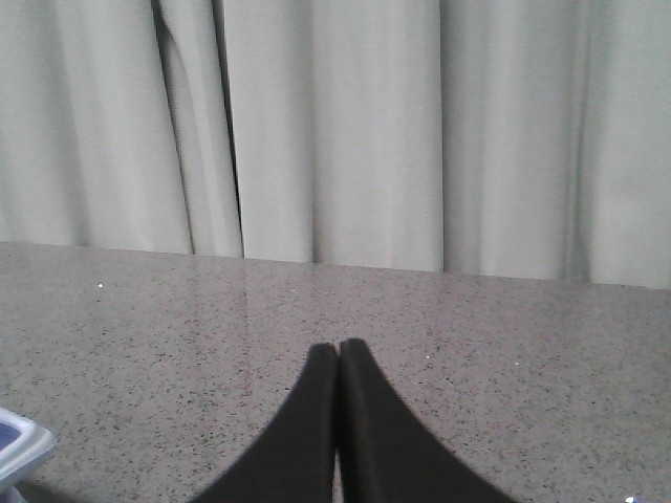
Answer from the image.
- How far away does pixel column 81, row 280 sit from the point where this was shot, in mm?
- about 616 mm
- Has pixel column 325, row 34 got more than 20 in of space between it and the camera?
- yes
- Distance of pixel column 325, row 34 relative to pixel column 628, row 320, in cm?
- about 44.6 cm
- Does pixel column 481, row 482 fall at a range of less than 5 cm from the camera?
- no
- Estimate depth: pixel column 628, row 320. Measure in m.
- about 0.503 m
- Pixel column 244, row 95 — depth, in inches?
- about 24.2 in
